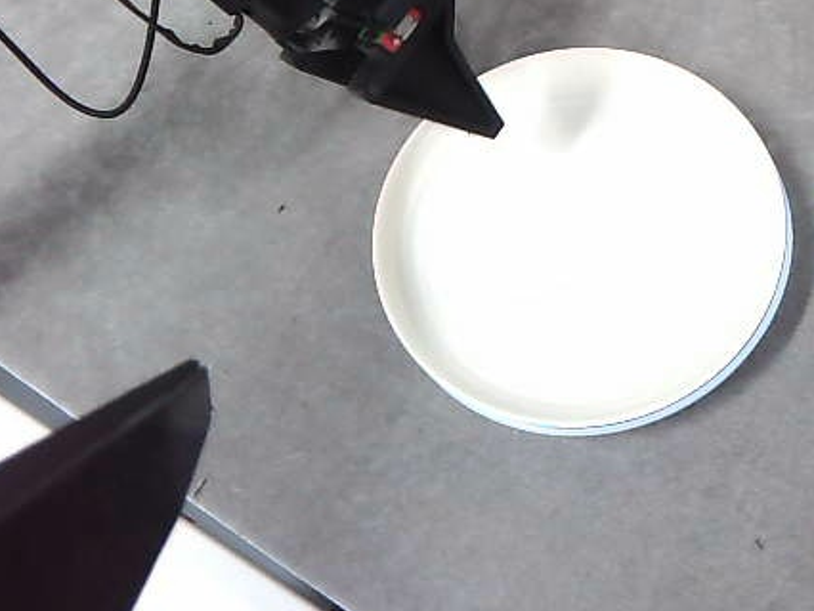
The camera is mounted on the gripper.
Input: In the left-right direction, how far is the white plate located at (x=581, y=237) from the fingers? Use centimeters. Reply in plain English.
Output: 2.9 cm right or so.
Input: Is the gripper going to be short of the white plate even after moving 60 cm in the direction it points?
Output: no
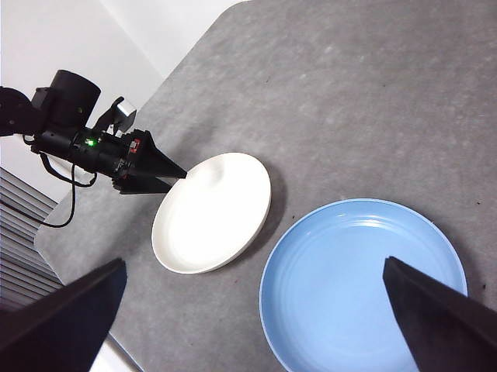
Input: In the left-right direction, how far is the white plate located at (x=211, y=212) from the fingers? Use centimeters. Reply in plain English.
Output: 6.4 cm left or so.
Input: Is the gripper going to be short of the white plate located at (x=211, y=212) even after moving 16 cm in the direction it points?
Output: yes
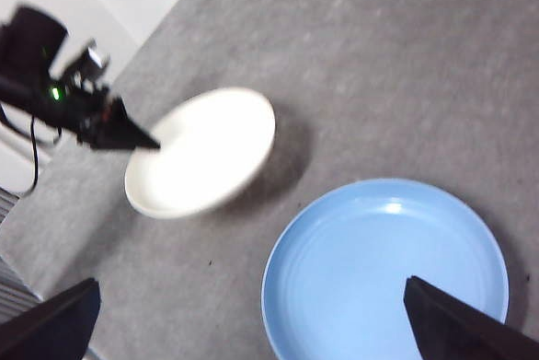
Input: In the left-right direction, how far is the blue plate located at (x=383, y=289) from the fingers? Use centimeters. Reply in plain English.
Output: 11.1 cm right or so.
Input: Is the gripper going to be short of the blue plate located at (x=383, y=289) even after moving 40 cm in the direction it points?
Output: no
